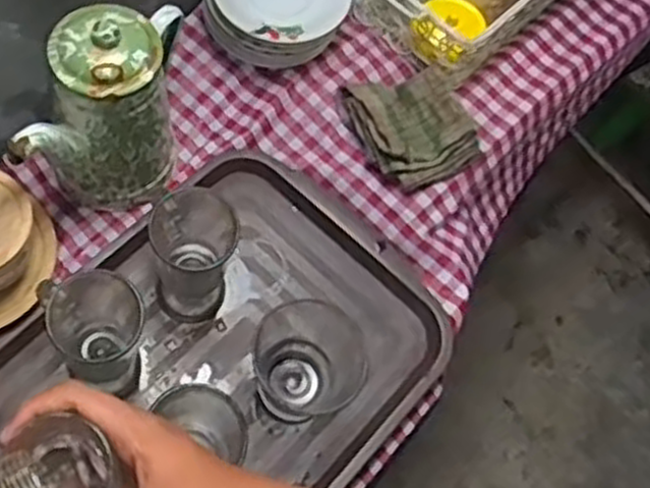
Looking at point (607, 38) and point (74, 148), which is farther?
point (607, 38)

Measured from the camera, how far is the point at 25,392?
0.71m

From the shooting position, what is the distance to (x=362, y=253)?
2.695 ft

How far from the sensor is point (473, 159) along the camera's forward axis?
2.799 ft

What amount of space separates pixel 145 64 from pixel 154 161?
142mm

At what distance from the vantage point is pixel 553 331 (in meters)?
1.69

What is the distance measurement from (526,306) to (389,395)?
0.98m

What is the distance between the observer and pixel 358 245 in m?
0.82

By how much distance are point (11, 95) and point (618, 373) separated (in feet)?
4.43

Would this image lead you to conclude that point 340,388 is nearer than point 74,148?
No

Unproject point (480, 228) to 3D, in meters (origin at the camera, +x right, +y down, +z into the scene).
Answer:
(0.168, -0.021, 0.927)

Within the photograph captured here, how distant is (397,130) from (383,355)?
8.89 inches

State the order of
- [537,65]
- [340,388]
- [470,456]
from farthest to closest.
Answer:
[470,456]
[537,65]
[340,388]

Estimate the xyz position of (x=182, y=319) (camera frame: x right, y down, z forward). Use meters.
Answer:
(-0.141, 0.072, 0.767)

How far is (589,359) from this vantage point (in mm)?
1686

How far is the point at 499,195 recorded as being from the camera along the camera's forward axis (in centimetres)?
95.6

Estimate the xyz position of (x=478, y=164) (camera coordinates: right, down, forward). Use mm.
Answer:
(157, -87, 867)

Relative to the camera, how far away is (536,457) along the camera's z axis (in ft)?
5.20

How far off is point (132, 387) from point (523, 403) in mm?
1046

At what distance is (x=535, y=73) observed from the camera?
927 millimetres

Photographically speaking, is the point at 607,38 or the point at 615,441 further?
the point at 615,441

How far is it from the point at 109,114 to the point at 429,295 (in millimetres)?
368

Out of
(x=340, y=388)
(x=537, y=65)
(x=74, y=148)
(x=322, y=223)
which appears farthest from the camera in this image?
(x=537, y=65)
